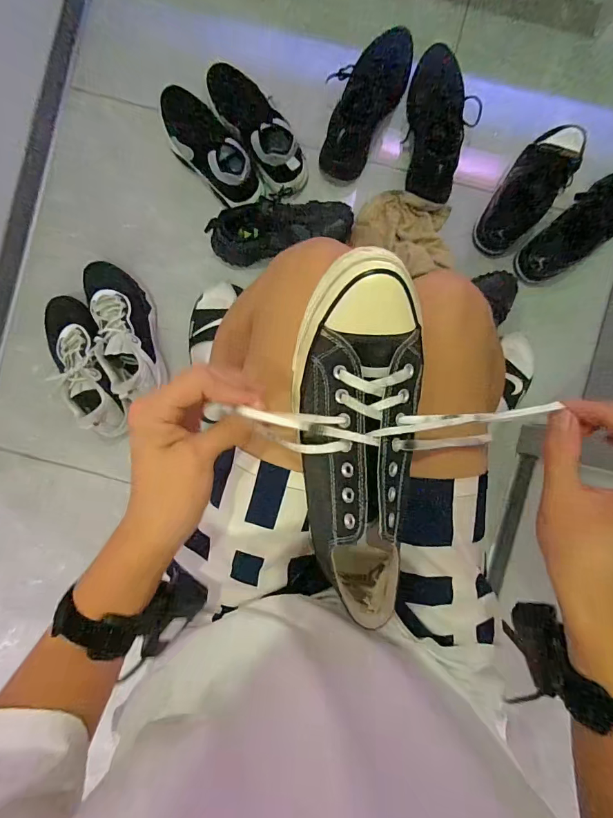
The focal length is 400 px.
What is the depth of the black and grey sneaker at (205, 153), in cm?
80.6
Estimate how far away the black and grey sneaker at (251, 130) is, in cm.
81.7
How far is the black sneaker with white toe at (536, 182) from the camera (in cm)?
78.6
